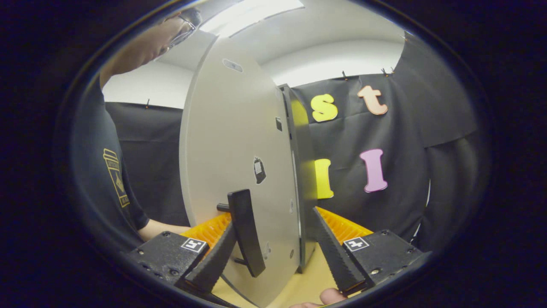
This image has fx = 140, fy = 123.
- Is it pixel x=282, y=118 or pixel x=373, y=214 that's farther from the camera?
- Pixel x=373, y=214
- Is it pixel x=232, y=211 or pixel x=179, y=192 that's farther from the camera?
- Pixel x=179, y=192
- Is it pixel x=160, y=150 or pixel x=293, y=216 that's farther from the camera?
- Pixel x=160, y=150
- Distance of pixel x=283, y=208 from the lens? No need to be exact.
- Approx. 34 centimeters
